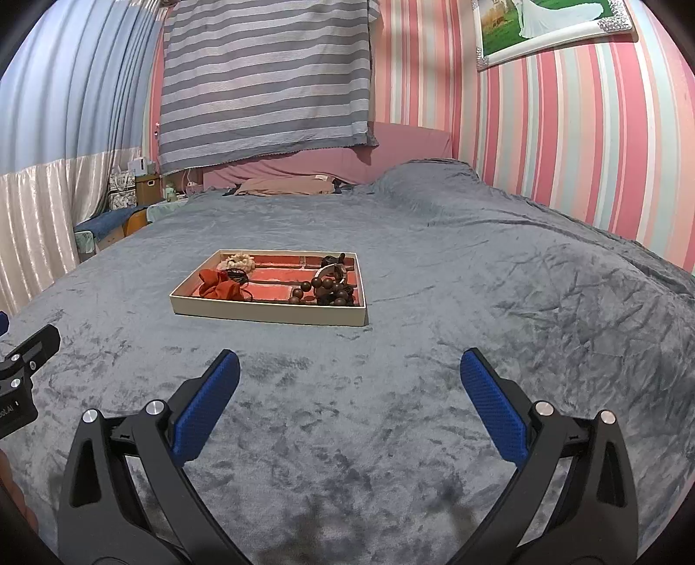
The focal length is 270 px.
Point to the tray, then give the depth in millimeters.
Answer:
[265, 312], 394 millimeters

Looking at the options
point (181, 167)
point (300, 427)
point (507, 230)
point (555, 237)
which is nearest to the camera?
point (300, 427)

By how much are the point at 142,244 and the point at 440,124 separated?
2257 mm

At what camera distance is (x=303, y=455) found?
20.9cm

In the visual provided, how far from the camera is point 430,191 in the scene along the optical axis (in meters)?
1.168

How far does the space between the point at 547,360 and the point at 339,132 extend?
1.939m

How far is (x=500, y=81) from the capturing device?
1.160 m

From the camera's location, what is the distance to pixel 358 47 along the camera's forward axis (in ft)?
4.785

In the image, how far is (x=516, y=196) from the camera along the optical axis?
1143mm

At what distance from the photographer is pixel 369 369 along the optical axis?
0.324 metres

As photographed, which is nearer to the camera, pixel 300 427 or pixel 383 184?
pixel 300 427

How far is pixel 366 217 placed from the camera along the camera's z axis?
1091 millimetres

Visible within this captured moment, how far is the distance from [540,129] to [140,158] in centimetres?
288.3

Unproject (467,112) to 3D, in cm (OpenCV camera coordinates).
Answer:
(91.9, -125.4, 163.0)

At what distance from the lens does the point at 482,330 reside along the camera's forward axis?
37.9cm

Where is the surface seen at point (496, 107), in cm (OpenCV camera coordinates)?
(95.9, -109.0, 127.6)

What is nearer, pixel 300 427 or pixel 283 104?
pixel 300 427

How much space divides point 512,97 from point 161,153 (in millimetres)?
2575
